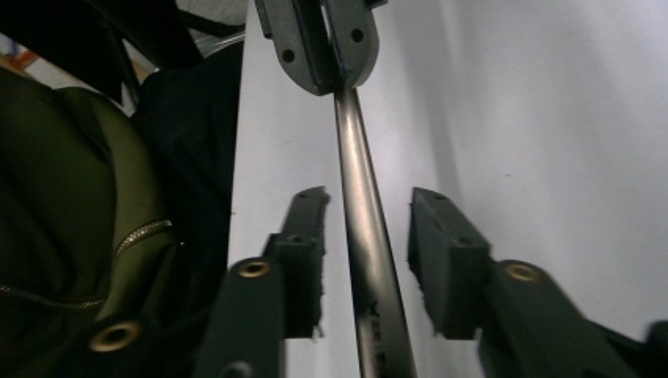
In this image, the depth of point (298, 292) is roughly 7.5 cm.
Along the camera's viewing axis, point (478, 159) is 14.4 cm out.
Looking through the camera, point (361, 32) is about 8.8 cm away.
